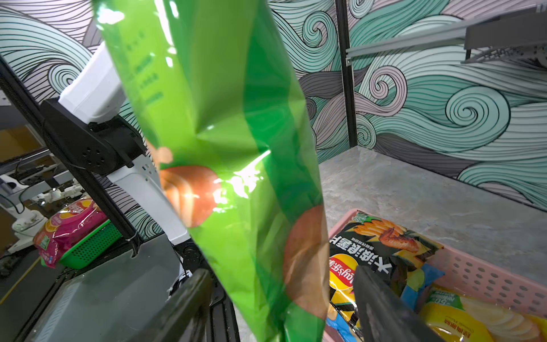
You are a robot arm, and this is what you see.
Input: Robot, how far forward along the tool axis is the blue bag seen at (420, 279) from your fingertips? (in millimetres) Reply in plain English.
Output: Still 157 millimetres.
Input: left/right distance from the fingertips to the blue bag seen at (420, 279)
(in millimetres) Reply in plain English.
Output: That's 244 millimetres right.
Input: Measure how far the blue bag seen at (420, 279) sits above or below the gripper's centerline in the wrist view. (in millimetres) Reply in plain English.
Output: About 221 millimetres down.
